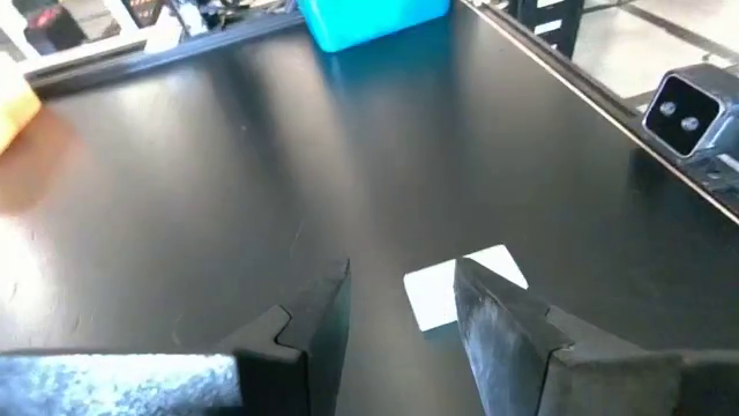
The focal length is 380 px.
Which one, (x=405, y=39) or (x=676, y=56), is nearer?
(x=405, y=39)

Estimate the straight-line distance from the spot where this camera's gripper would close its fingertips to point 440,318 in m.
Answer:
0.104

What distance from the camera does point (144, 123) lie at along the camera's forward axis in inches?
16.59

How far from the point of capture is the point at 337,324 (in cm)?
8.0

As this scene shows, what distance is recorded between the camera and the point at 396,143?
0.317 m

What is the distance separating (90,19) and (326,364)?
4285 millimetres

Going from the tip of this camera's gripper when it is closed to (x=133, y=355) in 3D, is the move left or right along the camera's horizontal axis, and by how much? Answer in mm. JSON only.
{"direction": "left", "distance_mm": 32}

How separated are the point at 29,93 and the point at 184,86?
20.3 centimetres

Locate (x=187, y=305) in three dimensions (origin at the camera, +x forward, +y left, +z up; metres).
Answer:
(0.246, 0.122, -0.062)

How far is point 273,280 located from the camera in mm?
247

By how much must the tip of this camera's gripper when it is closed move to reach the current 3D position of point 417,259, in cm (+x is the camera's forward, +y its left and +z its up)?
(12.8, -1.9, -1.1)

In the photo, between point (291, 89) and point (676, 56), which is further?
point (676, 56)

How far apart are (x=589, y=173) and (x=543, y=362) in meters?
0.239

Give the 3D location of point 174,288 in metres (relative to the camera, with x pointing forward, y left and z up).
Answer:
(0.257, 0.136, -0.053)

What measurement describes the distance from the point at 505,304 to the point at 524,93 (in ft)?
1.004

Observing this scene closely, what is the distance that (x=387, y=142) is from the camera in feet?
1.051

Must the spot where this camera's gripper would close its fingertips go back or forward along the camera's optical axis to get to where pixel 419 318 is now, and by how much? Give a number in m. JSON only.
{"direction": "forward", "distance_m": 0.095}

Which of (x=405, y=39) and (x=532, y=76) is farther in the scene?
(x=405, y=39)

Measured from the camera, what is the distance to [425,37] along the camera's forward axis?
1.436ft

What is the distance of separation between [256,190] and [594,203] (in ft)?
0.819

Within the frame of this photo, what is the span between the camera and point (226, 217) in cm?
29.4

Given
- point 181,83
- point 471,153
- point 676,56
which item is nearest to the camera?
point 471,153

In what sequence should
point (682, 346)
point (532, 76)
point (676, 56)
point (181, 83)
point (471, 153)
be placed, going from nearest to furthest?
1. point (682, 346)
2. point (471, 153)
3. point (532, 76)
4. point (181, 83)
5. point (676, 56)

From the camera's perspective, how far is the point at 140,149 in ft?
1.264

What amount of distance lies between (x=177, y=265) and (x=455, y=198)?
0.207 meters

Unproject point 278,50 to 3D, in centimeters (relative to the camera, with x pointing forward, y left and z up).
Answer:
(48.6, 12.2, 21.0)

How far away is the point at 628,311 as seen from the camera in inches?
7.64
